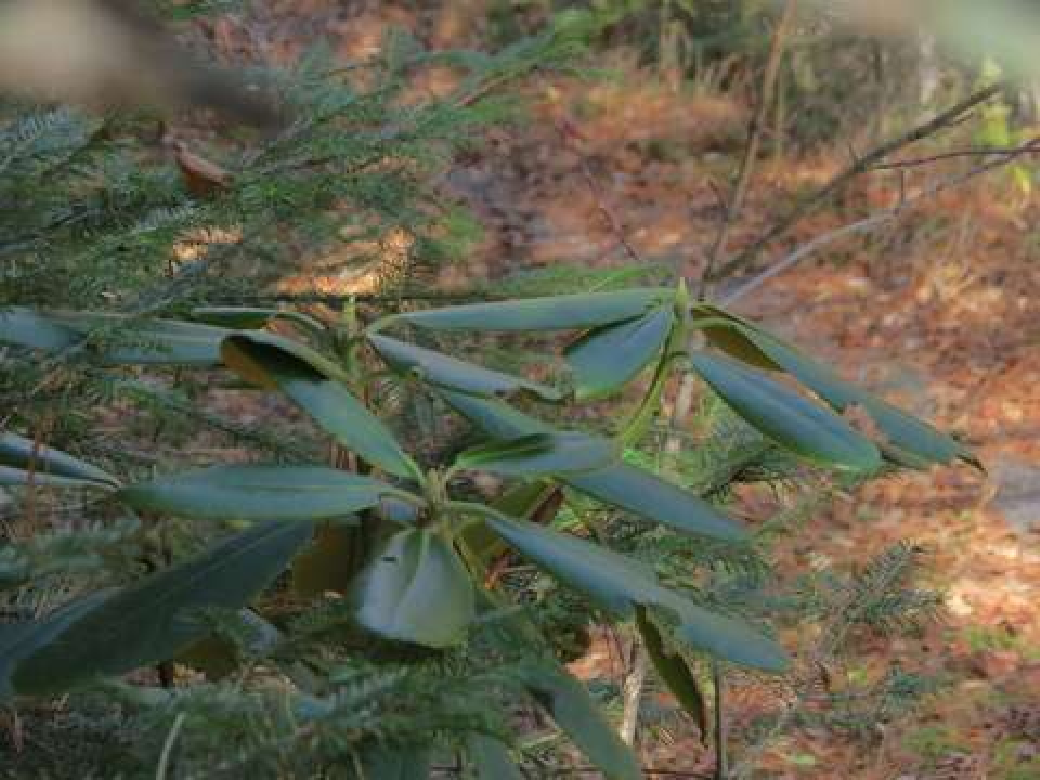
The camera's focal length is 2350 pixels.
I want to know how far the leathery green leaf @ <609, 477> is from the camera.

Approximately 109.6 cm.

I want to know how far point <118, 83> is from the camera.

Approximately 131.3 cm.

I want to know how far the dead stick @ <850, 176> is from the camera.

Approximately 167.1 cm.

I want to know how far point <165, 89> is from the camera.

Approximately 133.5 cm.

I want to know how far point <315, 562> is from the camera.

Approximately 111.0 cm.

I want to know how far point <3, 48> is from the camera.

Approximately 131.4 cm.

